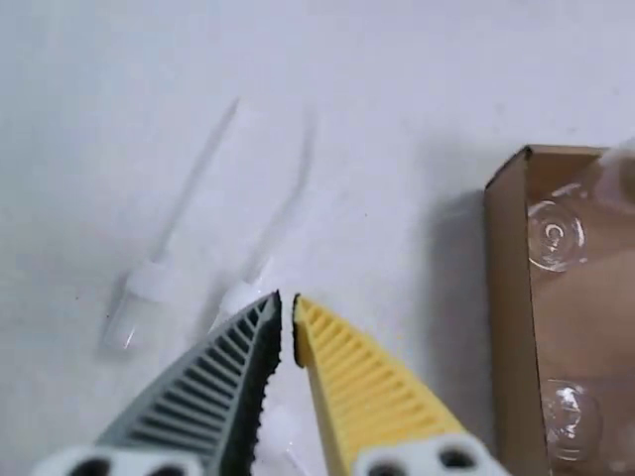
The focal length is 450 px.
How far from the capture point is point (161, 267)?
222mm

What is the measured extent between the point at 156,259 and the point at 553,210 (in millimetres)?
219

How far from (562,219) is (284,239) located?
0.15 meters

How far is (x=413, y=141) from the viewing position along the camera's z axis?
0.27m

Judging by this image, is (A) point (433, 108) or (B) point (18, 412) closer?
(B) point (18, 412)

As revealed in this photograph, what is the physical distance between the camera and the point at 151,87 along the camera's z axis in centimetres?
27.0

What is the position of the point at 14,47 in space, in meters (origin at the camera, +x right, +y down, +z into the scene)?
(-0.186, -0.119, 0.275)

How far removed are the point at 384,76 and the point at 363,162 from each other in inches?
2.38

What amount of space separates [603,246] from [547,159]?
72 mm

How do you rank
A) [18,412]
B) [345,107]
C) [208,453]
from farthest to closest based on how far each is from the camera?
[345,107] → [18,412] → [208,453]

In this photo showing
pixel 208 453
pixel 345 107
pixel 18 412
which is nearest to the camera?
pixel 208 453

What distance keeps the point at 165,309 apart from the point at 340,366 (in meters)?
0.15

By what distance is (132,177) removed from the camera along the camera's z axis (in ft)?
0.83

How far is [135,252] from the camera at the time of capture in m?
0.24

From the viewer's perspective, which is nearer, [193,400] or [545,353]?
[193,400]

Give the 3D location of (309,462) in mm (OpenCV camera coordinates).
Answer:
(-4, 105, 211)

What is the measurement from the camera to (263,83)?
273mm

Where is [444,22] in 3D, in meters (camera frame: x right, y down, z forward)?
(0.082, -0.141, 0.291)

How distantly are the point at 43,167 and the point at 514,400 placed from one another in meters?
0.27

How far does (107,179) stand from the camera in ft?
0.82

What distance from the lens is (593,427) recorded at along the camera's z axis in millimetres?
219

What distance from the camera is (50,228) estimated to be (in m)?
0.24

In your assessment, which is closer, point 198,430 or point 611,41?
point 198,430
